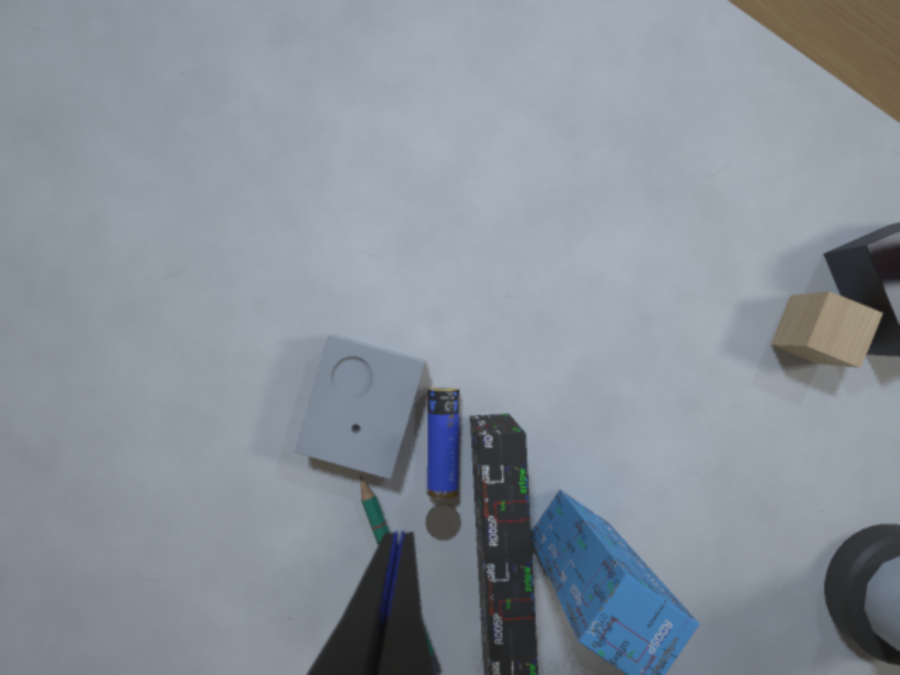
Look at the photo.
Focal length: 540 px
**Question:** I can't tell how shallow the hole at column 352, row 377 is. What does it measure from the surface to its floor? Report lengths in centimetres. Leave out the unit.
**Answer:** 0.3

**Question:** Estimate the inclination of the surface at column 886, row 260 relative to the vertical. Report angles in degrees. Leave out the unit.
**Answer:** 90

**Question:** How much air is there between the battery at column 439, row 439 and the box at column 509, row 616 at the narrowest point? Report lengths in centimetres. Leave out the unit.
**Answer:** 0.7

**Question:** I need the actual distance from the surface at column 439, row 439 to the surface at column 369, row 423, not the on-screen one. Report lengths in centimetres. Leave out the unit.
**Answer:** 4.6

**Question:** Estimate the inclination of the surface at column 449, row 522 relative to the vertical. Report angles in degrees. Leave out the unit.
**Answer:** 90

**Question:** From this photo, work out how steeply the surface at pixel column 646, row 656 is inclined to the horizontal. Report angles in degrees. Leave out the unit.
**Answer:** 0

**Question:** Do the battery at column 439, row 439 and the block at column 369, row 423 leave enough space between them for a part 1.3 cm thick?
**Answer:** no

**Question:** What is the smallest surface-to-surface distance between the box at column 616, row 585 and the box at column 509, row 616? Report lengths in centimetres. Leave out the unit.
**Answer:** 0.9

